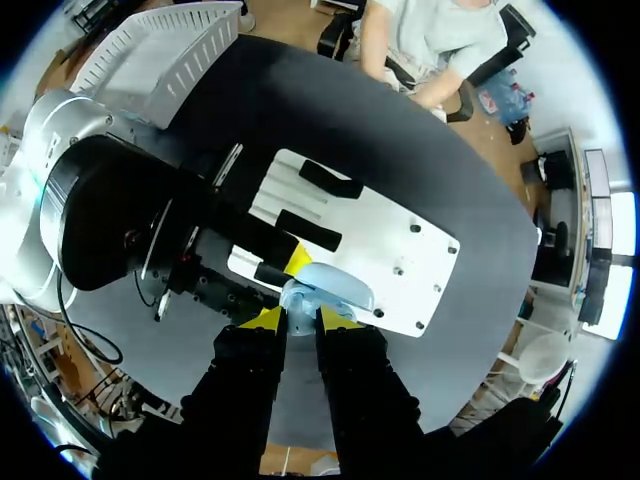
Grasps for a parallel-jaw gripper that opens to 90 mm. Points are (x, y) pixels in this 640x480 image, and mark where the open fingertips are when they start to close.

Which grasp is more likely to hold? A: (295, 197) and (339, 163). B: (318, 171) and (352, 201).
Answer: A

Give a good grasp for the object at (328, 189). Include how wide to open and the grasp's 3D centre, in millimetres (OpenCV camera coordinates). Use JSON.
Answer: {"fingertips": [[319, 199], [335, 167]], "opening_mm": 43, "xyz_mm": [22, -58, 236]}

